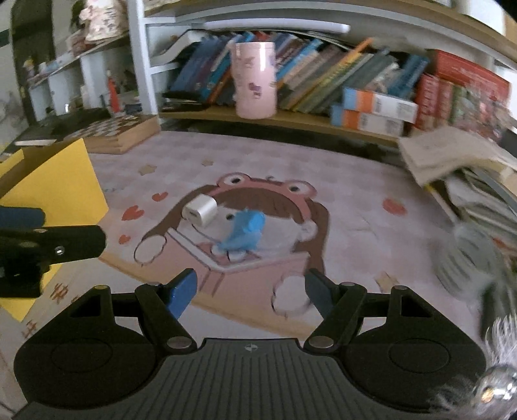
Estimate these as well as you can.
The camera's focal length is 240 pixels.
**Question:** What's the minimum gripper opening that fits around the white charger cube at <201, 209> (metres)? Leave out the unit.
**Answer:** 0.034

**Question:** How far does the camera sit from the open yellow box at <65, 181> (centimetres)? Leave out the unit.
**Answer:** 22.9

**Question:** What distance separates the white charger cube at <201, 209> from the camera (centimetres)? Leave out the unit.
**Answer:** 27.0

